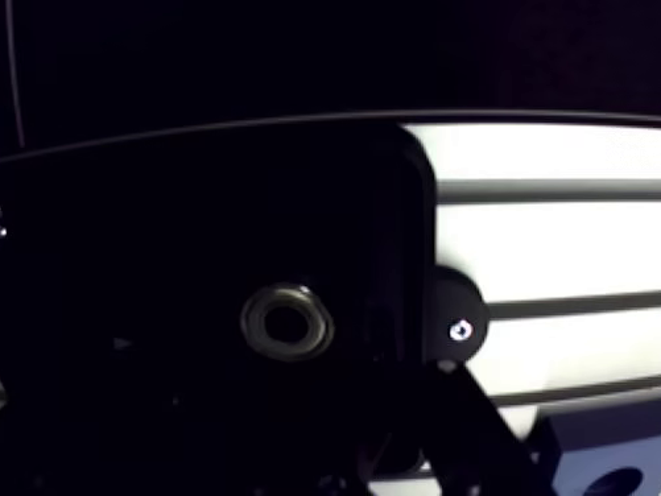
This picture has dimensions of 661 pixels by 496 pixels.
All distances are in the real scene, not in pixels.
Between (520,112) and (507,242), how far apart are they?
47mm

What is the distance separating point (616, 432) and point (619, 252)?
0.293ft

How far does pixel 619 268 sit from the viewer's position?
17.7cm

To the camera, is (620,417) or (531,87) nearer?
(531,87)

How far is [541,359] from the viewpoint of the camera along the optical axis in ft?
0.651

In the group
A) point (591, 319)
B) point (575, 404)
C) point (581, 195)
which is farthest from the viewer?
point (575, 404)

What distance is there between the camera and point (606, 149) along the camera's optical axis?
0.157 m

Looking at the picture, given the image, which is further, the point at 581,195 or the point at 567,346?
the point at 567,346

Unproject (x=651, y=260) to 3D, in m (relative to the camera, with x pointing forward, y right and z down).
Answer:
(0.174, 0.129, 0.004)

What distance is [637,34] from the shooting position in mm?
138

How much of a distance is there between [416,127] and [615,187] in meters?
0.079

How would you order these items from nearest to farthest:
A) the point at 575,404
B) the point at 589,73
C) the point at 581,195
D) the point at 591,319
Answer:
1. the point at 589,73
2. the point at 581,195
3. the point at 591,319
4. the point at 575,404

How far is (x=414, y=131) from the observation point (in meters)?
0.160

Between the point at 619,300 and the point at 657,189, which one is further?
the point at 619,300

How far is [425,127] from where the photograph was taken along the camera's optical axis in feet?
0.523

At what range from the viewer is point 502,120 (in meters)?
0.157

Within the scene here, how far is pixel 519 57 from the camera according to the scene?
0.147 metres

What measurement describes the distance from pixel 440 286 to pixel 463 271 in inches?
0.51

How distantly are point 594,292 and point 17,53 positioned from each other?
0.243 m

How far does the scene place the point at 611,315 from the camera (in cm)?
18.7

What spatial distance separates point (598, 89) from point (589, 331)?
0.333ft

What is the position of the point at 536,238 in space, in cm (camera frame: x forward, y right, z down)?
(17.4, 7.5, -0.4)

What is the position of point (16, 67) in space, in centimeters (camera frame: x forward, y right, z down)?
(15.6, -12.0, -6.8)
